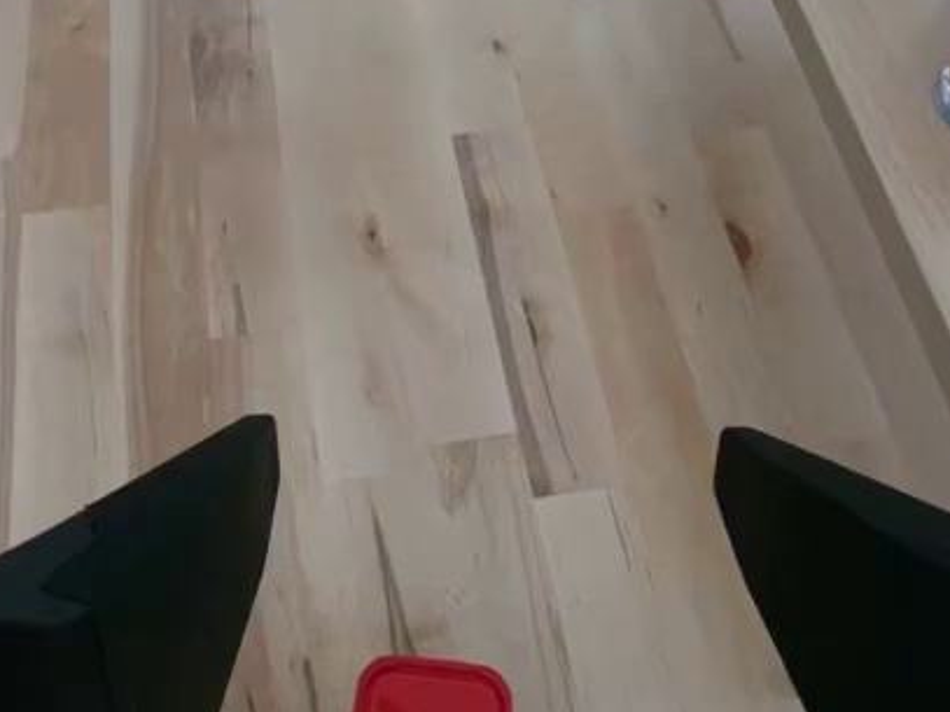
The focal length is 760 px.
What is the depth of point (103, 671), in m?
0.061
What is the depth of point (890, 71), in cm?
25.0
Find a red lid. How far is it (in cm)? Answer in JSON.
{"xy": [423, 696], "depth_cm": 22.6}
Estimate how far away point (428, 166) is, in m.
0.400
